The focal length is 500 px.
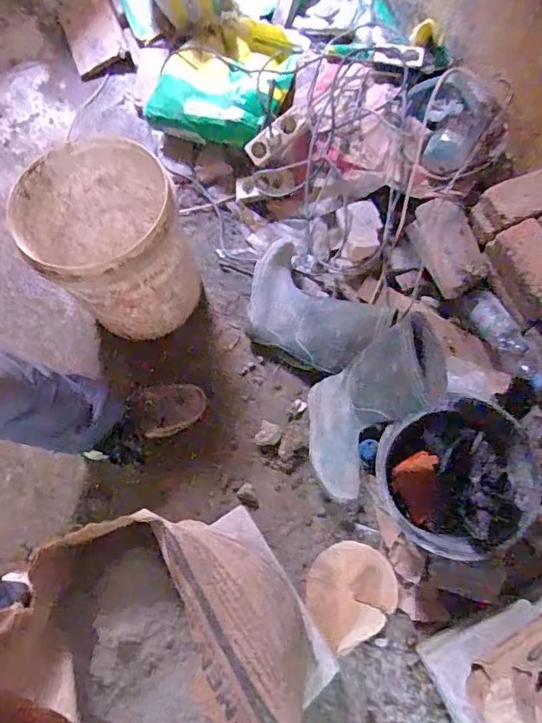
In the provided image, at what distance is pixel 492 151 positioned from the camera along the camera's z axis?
100.3 centimetres

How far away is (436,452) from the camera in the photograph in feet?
3.06

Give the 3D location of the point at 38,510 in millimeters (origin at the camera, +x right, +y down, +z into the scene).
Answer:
(-490, 313, 1094)

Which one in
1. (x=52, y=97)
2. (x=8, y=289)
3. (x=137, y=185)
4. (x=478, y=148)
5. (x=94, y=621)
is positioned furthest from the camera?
(x=52, y=97)

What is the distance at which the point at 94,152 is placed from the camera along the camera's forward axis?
103.1cm

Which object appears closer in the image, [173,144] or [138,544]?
[138,544]

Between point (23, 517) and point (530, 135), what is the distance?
1.31 meters

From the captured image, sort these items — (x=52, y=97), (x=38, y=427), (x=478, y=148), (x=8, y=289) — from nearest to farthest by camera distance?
(x=38, y=427) < (x=478, y=148) < (x=8, y=289) < (x=52, y=97)

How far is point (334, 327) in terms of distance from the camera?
110.2cm

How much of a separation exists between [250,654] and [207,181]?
3.798 feet

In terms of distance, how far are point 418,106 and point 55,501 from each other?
113.3 centimetres

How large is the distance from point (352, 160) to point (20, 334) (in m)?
0.91

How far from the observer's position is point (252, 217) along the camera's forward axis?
129.0 centimetres

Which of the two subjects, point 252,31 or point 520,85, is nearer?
point 520,85

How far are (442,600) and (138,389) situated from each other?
0.76 meters

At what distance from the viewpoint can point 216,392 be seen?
119.3 cm

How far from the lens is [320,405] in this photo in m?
1.06

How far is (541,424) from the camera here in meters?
0.99

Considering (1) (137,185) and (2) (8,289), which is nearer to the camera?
(1) (137,185)

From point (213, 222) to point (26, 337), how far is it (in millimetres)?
555

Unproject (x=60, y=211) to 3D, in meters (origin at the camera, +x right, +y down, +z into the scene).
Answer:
(-0.448, -0.320, 1.080)

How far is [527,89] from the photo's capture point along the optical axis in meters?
0.97

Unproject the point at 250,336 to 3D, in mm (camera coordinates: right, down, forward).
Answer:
(-48, -62, 1206)
